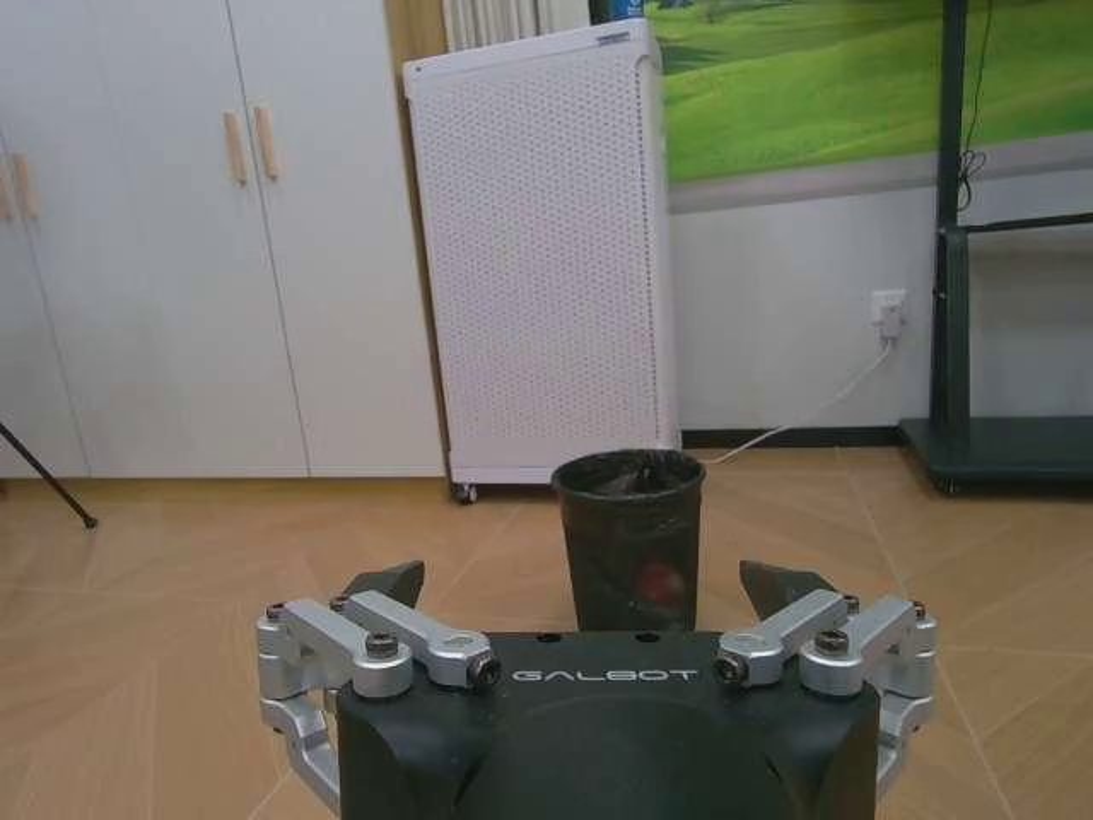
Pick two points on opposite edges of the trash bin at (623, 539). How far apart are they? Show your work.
Real size ≈ 19.3 cm
Edge pixels: (566, 539), (697, 539)
Size in pixels = 697 − 566 = 131 px
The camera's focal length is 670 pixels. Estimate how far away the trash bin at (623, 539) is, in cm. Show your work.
Distance from the camera = focal length × real size / size in pixels = 670 × 19.3 / 131 = 98.7 cm
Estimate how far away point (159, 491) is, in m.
2.028
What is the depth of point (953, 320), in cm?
153.1
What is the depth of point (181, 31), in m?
1.605
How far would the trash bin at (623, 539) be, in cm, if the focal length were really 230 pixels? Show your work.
Distance from the camera = focal length × real size / size in pixels = 230 × 19.3 / 131 = 33.9 cm
